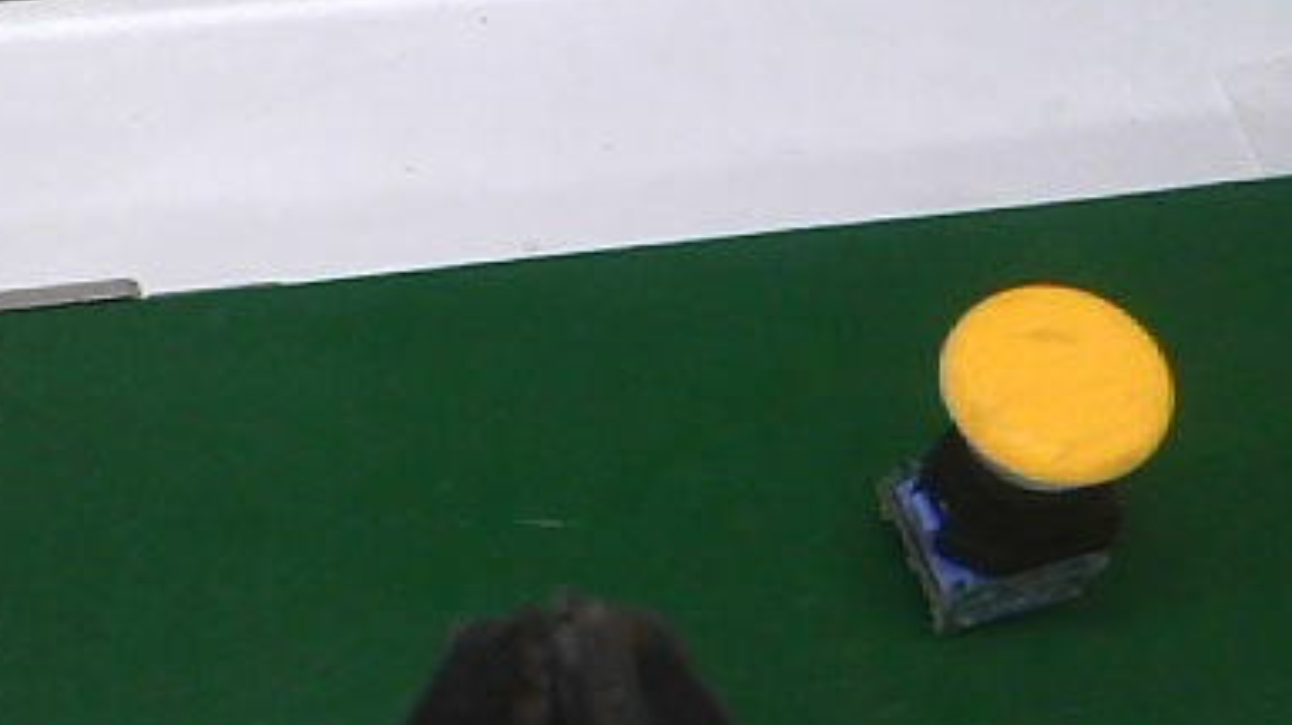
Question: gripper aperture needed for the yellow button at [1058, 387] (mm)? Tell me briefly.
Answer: Edge to edge, the yellow button at [1058, 387] spans 39mm.

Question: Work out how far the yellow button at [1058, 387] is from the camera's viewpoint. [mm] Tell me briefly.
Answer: The yellow button at [1058, 387] has a depth from the camera of 289mm.

